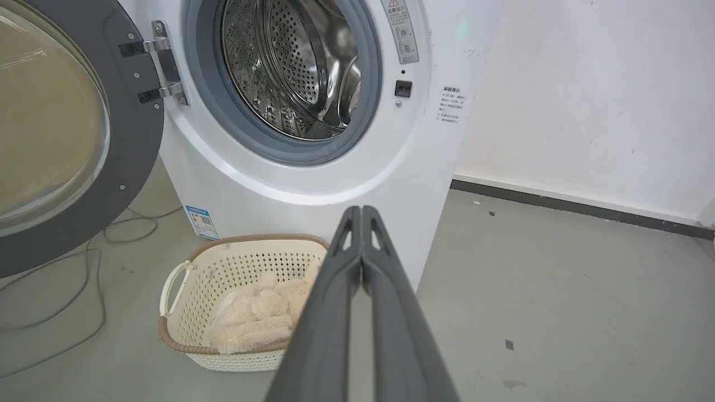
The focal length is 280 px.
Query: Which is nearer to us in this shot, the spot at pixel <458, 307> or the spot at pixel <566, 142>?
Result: The spot at pixel <458, 307>.
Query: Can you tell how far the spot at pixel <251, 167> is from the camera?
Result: Approximately 56.6 centimetres.
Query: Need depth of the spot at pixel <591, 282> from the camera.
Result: Approximately 71.9 centimetres.
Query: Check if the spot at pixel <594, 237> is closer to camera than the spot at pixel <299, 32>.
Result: No.
